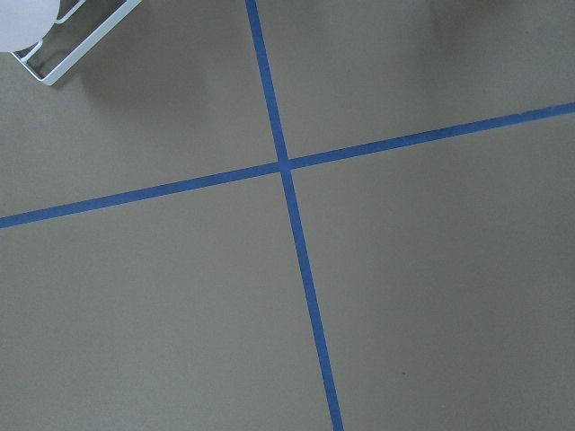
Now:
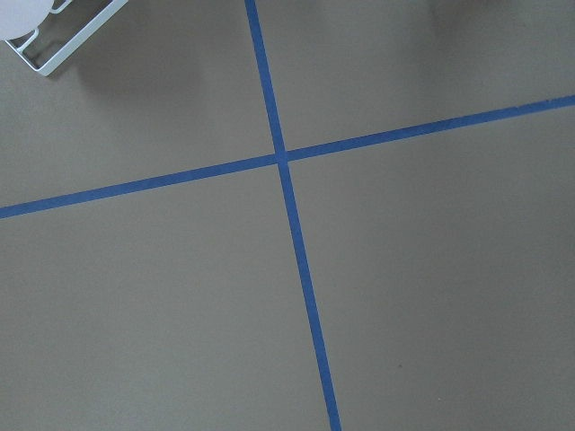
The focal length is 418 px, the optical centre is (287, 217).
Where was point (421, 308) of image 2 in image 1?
[425, 315]
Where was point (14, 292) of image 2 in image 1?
[20, 300]
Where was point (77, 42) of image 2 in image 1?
[81, 52]
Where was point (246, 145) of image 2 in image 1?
[249, 154]
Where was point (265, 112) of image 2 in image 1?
[268, 120]
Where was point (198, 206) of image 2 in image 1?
[201, 214]
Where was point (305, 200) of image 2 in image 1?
[309, 208]
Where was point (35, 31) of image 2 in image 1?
[39, 42]
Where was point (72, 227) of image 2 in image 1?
[76, 236]
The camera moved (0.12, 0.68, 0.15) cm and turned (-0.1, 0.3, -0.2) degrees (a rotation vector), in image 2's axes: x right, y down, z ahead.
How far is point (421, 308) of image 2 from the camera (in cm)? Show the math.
Same point in image 1: (425, 315)
Lens distortion: small
Without the rotation = (425, 315) rotated by (0.1, -0.3, 0.2) degrees = (422, 315)
Parallax in y = 315 - 308 = 7 px, too small to triangulate
Depth: about 40.1 cm
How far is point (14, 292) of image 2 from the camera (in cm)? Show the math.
Same point in image 1: (20, 300)
Lens distortion: small
Without the rotation = (20, 300) rotated by (0.1, -0.3, 0.2) degrees = (17, 299)
Parallax in y = 299 - 292 = 7 px, too small to triangulate
Depth: about 39.2 cm
